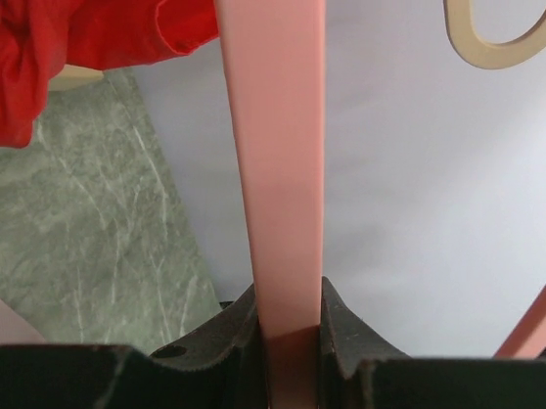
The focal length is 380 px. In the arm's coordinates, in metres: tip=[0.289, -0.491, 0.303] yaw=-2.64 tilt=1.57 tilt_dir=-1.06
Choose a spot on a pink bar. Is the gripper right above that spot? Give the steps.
Pink bar: pixel (272, 38)
Spot straight below the gripper: left of the image
Gap right in the image ≈ -0.096 m (measured in the arm's xy plane; from this camera angle, the point appears right of the landing spot)
Gap up in the image ≈ -0.021 m
Image right, in the arm's axes = (cos(yaw), sin(yaw)) = (cos(-2.64), sin(-2.64)) = (-0.877, -0.481)
Image up, in the arm's axes = (-sin(yaw), cos(yaw)) = (0.481, -0.877)
Move = gap right × image right + gap up × image up = -0.096 × (-0.877, -0.481) + (-0.021) × (0.481, -0.877) = (0.074, 0.065) m
Target = tip + move = (0.289, -0.491) + (0.074, 0.065) = (0.363, -0.426) m
Length of the move = √(0.074² + 0.065²) = 0.098 m
Lined up (within 0.02 m)? 0.098 ≥ 0.02, so no
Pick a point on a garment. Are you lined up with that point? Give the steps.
Garment: pixel (99, 34)
Spot straight below the gripper: left of the image
Gap right in the image ≈ -0.060 m (measured in the arm's xy plane; from this camera angle, the point appears right of the landing spot)
Gap up in the image ≈ 0.189 m
Image right, in the arm's axes = (cos(yaw), sin(yaw)) = (cos(-2.64), sin(-2.64)) = (-0.877, -0.481)
Image up, in the arm's axes = (-sin(yaw), cos(yaw)) = (0.481, -0.877)
Move = gap right × image right + gap up × image up = -0.060 × (-0.877, -0.481) + 0.189 × (0.481, -0.877) = (0.144, -0.137) m
Target = tip + move = (0.289, -0.491) + (0.144, -0.137) = (0.433, -0.628) m
Length of the move = √(0.144² + (-0.137)²) = 0.199 m
Lined up (within 0.02 m)? 0.199 ≥ 0.02, so no
